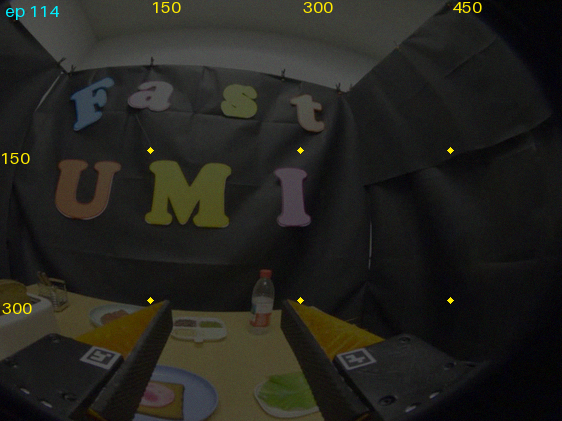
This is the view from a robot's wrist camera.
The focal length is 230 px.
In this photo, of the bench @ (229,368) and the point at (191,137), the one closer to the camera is the bench @ (229,368).
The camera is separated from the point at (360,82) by 111.7 centimeters.
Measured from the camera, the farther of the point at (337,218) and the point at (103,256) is the point at (337,218).
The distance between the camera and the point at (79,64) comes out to 67.3 centimeters.
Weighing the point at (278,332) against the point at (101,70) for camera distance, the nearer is the point at (278,332).
